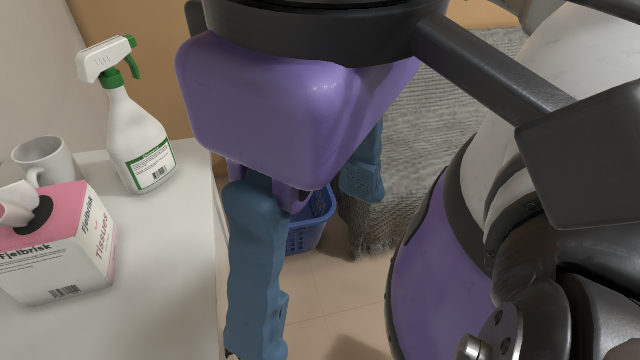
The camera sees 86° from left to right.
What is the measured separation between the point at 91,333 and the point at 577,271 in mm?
555

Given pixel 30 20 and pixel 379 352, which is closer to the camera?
pixel 30 20

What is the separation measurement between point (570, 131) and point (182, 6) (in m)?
1.47

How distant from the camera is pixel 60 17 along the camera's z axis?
111.1 centimetres

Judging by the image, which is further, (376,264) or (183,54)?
(376,264)

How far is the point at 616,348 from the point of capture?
0.10m

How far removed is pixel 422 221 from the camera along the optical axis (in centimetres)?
39.6

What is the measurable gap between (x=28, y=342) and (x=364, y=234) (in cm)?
110.2

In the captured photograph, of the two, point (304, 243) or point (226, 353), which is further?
point (304, 243)

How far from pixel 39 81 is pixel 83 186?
2.194 ft

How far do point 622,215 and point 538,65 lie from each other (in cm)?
23.0

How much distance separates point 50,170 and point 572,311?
73.8 centimetres

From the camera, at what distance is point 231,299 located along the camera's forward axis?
0.13 metres

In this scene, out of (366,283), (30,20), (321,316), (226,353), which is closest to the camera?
(226,353)

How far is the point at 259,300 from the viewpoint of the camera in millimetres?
125

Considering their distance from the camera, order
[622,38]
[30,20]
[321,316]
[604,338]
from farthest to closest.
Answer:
[321,316] → [30,20] → [622,38] → [604,338]

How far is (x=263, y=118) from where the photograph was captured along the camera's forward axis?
80 millimetres

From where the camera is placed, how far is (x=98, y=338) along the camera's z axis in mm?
460

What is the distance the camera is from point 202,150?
29.74 inches

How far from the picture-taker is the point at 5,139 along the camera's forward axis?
2.493ft

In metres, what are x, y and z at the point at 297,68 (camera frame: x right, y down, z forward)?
(-0.005, -0.025, 0.075)

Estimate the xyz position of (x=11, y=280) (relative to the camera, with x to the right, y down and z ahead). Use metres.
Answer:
(-0.400, 0.130, 0.443)

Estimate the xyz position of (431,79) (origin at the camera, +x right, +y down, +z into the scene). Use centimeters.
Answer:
(49.1, -44.3, 150.5)
